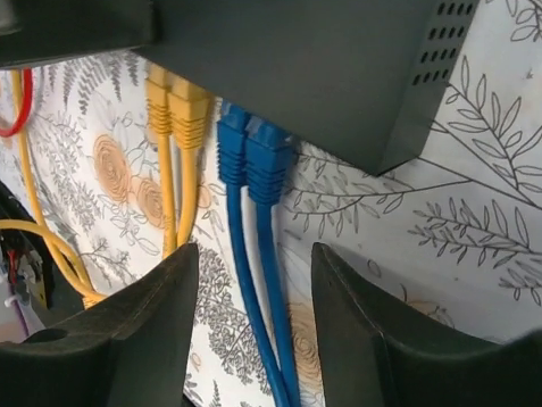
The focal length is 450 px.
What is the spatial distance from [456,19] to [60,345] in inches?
3.92

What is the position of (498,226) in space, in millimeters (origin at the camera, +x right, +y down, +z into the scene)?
(58, 6, 116)

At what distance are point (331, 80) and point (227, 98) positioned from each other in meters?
0.037

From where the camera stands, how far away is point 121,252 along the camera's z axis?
0.894 feet

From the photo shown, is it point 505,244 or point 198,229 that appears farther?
point 198,229

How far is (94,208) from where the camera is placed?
0.919ft

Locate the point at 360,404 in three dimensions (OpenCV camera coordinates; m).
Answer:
(0.016, 0.035, 0.079)

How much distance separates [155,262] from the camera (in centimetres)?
24.6

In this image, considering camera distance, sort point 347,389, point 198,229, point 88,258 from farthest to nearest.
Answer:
point 88,258
point 198,229
point 347,389

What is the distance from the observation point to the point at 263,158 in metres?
0.142

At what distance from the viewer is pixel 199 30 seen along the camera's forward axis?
0.133 m

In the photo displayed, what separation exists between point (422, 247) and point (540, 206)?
34mm

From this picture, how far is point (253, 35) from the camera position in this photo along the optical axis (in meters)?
0.119

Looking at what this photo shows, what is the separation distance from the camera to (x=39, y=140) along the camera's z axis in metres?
0.312

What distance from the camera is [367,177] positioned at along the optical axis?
13.8cm

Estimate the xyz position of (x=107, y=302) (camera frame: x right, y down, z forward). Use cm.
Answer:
(-3.5, 2.1, 9.3)

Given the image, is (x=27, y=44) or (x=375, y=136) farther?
(x=27, y=44)

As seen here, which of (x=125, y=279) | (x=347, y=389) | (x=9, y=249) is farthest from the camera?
(x=9, y=249)

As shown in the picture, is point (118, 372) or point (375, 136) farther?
point (375, 136)

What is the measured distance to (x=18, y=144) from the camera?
1.063 ft

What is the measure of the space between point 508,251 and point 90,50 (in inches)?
5.60

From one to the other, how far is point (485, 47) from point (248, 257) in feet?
0.386

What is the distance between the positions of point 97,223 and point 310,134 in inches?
8.25
